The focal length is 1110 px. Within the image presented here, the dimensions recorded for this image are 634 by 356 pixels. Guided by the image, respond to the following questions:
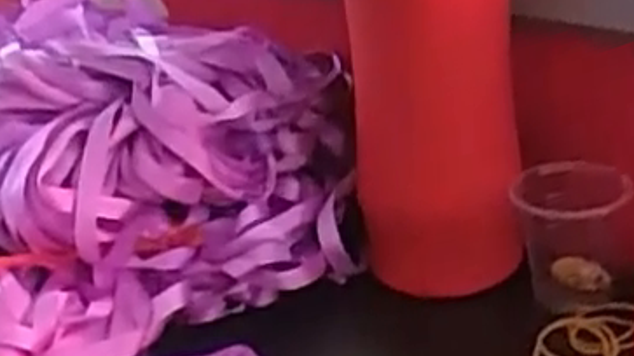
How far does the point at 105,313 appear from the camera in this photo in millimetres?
461

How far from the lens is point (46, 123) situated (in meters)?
0.514

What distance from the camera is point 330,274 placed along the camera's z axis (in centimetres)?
51.5

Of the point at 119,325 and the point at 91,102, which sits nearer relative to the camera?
the point at 119,325

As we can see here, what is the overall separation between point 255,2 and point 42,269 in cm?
21.2

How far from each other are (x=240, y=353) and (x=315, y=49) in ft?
0.682

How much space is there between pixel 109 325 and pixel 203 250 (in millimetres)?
66

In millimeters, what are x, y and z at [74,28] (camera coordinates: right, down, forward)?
(-119, -73, 539)

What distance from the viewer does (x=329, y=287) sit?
51.4 centimetres

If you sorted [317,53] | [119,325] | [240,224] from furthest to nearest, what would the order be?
[317,53] → [240,224] → [119,325]

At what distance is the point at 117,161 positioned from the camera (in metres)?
0.511

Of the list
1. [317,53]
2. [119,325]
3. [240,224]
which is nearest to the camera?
[119,325]

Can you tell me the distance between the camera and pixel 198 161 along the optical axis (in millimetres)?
504

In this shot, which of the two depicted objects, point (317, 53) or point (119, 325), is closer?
point (119, 325)

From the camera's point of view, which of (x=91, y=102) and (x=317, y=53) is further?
(x=317, y=53)

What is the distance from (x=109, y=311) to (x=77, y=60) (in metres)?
0.132

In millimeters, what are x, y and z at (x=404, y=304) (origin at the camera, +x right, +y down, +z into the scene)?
(40, 58, 511)

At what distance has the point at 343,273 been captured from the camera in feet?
1.700

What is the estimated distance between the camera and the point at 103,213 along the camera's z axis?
485mm

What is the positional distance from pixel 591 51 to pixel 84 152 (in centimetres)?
22.3

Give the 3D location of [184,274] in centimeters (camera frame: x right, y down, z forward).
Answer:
(-6.0, 4.4, 49.9)

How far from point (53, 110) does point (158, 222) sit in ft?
0.239

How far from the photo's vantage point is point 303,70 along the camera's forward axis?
596 millimetres
